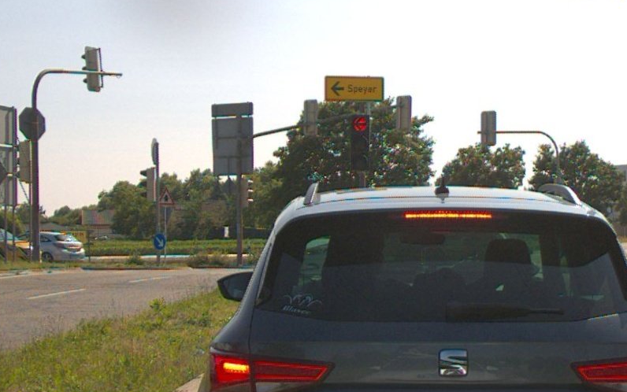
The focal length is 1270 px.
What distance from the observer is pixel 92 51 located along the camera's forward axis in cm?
4100

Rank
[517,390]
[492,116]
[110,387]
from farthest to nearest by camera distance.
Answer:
[492,116], [110,387], [517,390]

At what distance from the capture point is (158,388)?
396 inches

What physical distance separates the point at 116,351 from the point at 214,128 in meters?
41.2

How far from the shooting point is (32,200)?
120 feet

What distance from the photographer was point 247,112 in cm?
5255

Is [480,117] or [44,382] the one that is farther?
[480,117]

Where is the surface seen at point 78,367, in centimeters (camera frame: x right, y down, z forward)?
(-199, 139, 1096)

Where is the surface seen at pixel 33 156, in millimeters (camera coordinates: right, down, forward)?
(-8055, -1083, 37354)

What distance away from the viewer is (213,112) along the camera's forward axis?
53.4 m

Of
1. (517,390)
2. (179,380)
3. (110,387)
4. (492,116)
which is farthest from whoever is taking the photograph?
(492,116)

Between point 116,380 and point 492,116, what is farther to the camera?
point 492,116

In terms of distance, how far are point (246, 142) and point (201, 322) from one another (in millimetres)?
36714

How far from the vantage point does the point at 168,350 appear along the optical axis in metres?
12.3

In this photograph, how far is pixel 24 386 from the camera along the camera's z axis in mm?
10027

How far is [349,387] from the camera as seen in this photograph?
13.1 ft

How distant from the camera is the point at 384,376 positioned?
3.94 m

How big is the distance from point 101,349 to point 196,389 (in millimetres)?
2337

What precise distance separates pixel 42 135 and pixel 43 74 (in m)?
1.71

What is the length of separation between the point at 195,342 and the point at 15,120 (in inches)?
967

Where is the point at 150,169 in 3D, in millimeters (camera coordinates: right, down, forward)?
(-5770, -908, 45957)

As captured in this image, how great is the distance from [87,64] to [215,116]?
12.7m
